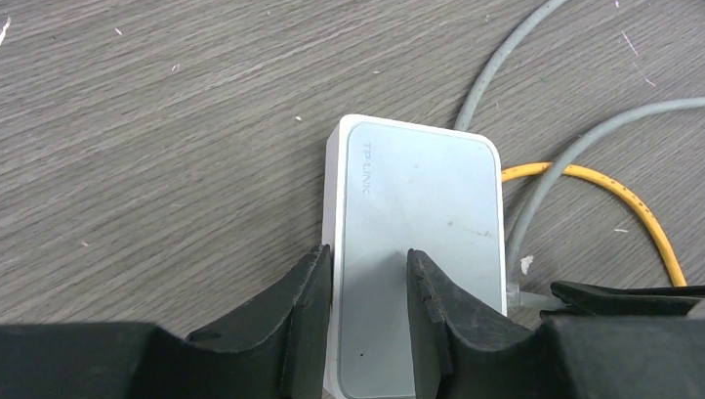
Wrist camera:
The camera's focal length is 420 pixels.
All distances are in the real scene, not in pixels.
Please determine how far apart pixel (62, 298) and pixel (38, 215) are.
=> 3.1 cm
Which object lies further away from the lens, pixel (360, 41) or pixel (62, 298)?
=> pixel (360, 41)
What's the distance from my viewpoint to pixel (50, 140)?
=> 16.3 cm
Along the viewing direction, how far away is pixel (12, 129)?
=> 16.0 cm
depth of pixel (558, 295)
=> 18.5 cm
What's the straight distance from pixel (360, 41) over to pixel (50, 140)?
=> 13.3 cm
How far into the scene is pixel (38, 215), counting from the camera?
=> 15.9 cm
